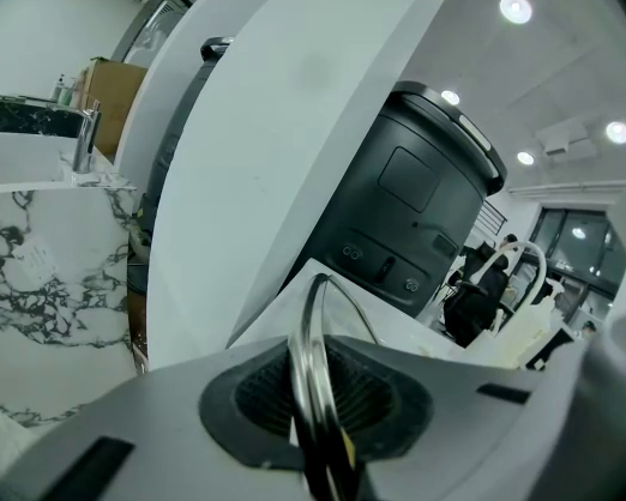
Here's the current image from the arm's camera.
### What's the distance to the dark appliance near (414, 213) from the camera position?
around 44.7 cm

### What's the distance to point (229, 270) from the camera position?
around 22.2 cm

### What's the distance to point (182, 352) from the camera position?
around 28.8 cm

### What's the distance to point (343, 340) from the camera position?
around 9.7 cm

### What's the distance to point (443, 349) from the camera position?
around 34.5 cm

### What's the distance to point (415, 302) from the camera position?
around 53.8 cm

